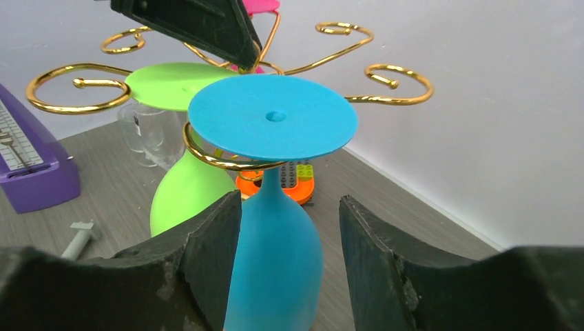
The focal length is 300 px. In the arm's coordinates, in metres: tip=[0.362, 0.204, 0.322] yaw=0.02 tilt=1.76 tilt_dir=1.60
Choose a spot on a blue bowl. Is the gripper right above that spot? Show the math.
Blue bowl: pixel (275, 256)
Going straight down, the gripper lands at: (287, 200)
Gap right in the image ≈ -0.004 m
Gap up in the image ≈ -0.008 m
Image right, in the arm's axes = (cos(yaw), sin(yaw)) = (cos(0.02), sin(0.02)) = (1.000, 0.020)
Image up, in the arm's axes = (-sin(yaw), cos(yaw)) = (-0.020, 1.000)
Move = gap right * image right + gap up * image up = -0.004 * (1.000, 0.020) + (-0.008) * (-0.020, 1.000) = (-0.004, -0.008) m
Target = tip + move = (0.362, 0.204) + (-0.004, -0.008) = (0.358, 0.196) m
Distance to move = sqrt((-0.004)^2 + (-0.008)^2) = 0.009 m
Lined up (within 0.02 m)? 0.009 < 0.02, so yes
